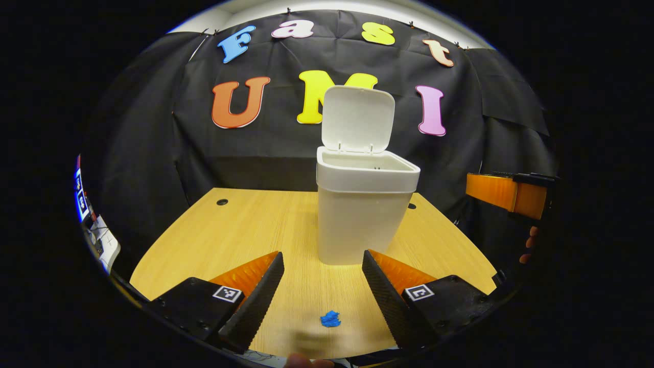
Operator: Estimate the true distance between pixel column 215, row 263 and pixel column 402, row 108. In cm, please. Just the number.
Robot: 94.5
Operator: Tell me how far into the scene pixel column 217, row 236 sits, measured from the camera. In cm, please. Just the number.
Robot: 38.1
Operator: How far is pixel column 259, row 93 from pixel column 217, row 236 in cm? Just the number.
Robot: 64.4
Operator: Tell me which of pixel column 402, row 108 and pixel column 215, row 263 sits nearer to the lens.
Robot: pixel column 215, row 263
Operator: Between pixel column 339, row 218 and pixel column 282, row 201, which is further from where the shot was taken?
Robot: pixel column 282, row 201
